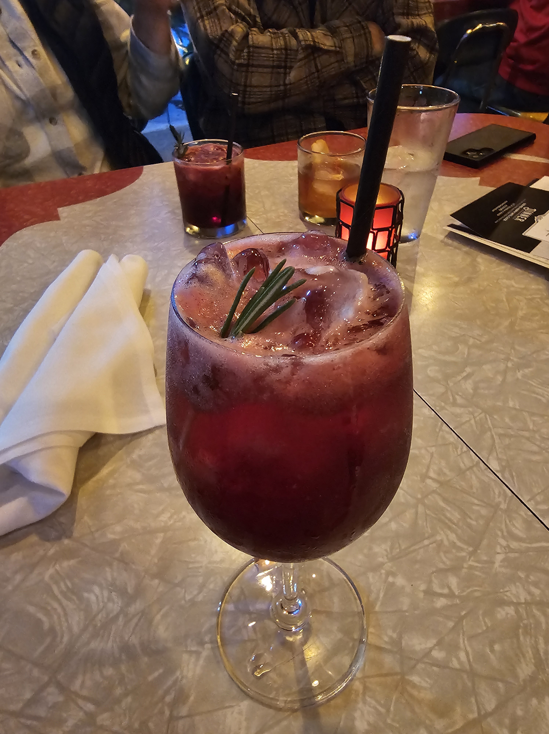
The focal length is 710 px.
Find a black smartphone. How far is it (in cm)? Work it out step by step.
Pixel: (486, 145)
Edge pixels: (444, 156), (534, 133)
Apparent span = √((534 − 444)² + (156 − 133)²) = 93 px
Real span ≈ 10.7 cm
Distance from the camera = focal length × real span ÷ apparent span = 710 × 10.7 ÷ 93 = 81.7 cm
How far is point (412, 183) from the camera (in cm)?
67.2
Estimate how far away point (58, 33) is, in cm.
92.5
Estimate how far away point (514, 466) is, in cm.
48.1
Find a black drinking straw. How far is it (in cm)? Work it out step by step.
Pixel: (378, 142)
Edge pixels: (354, 258), (400, 36)
Apparent span = √((400 − 354)² + (258 − 36)²) = 227 px
Real span ≈ 11.1 cm
Distance from the camera = focal length × real span ÷ apparent span = 710 × 11.1 ÷ 227 = 34.7 cm
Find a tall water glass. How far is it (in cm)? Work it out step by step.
Pixel: (418, 147)
Edge pixels: (407, 241), (423, 84)
Apparent span = √((423 − 407)² + (241 − 84)²) = 158 px
Real span ≈ 14.9 cm
Distance from the camera = focal length × real span ÷ apparent span = 710 × 14.9 ÷ 158 = 67.0 cm
